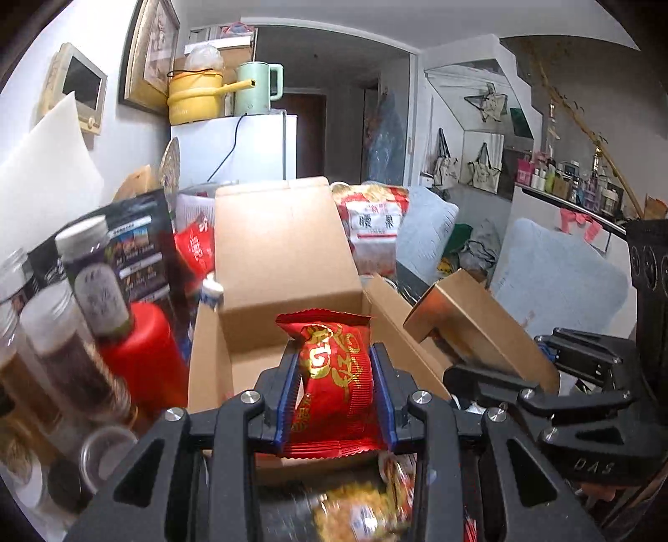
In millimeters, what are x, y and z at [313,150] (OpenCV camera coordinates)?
(-291, -1999, 3532)

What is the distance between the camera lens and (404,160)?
1.854 m

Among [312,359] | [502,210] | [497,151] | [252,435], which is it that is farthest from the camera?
[497,151]

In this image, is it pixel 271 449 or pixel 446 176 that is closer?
pixel 271 449

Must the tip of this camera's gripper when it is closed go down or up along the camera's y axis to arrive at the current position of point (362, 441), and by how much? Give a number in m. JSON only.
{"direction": "down", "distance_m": 0.036}

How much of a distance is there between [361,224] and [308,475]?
448mm

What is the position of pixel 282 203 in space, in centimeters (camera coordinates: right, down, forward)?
(-9.3, -14.5, 45.3)

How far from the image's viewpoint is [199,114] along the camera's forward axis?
70.0 cm

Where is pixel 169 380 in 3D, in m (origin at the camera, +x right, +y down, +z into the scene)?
(-0.186, 0.113, 0.234)

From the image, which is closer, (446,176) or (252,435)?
(252,435)

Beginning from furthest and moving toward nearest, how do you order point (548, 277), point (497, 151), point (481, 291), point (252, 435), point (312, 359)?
point (497, 151), point (548, 277), point (481, 291), point (312, 359), point (252, 435)

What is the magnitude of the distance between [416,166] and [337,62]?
1.504 meters

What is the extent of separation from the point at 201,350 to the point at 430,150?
7.096 ft

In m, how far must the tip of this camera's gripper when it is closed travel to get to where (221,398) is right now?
0.182

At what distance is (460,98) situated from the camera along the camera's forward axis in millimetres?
1665

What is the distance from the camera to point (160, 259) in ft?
0.973

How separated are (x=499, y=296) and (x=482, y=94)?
2.274 metres

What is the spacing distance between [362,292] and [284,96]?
3.813m

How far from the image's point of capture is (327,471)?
21.6 centimetres

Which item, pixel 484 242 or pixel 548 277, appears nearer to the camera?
pixel 548 277

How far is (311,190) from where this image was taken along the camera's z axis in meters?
0.480

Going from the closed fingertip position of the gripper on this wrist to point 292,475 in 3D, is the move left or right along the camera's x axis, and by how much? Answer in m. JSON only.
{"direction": "left", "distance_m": 0.039}

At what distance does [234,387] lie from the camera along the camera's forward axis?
332 mm

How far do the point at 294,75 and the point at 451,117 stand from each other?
2067mm

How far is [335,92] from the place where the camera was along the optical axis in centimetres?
298.9

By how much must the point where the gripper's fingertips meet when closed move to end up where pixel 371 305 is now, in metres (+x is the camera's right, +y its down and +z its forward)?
(0.061, 0.003, 0.271)

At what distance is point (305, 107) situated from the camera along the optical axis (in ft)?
10.331
